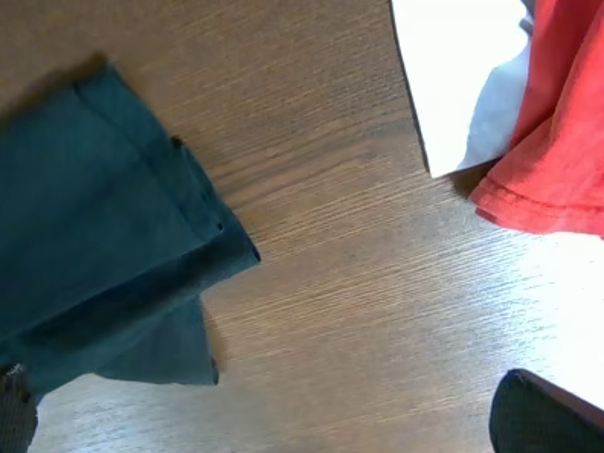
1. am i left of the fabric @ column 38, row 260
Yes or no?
No.
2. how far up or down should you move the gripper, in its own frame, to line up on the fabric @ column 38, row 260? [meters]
Down by 0.092 m.
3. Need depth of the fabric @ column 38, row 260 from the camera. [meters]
0.324 m.
